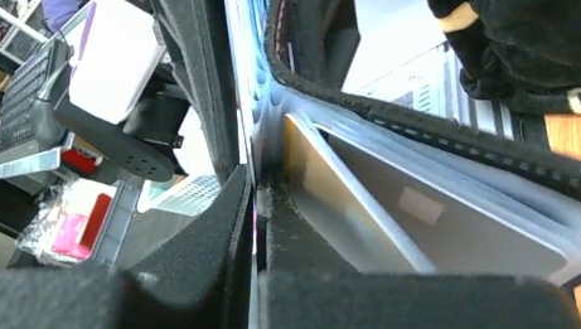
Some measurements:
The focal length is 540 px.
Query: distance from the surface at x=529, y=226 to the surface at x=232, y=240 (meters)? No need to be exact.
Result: About 0.05 m.
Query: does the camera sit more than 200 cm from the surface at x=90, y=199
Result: Yes.
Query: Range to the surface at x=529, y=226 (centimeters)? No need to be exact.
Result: About 10 cm.
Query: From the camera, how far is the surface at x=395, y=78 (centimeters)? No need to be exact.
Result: About 79 cm.
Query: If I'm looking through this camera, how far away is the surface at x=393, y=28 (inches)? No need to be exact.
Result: About 29 in.
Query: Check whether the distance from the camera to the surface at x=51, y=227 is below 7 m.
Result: Yes.
